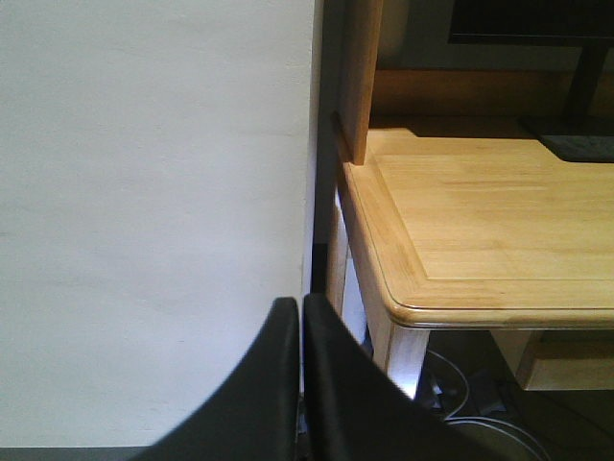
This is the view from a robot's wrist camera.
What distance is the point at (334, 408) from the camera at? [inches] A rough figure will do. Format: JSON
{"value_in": 3}
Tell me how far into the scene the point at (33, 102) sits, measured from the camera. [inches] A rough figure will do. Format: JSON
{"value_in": 24}
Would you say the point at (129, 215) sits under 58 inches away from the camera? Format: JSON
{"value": true}
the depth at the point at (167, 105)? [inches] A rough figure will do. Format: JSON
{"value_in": 24}
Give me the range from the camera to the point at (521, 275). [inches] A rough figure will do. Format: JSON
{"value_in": 18}
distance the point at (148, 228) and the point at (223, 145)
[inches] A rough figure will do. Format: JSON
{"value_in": 6}
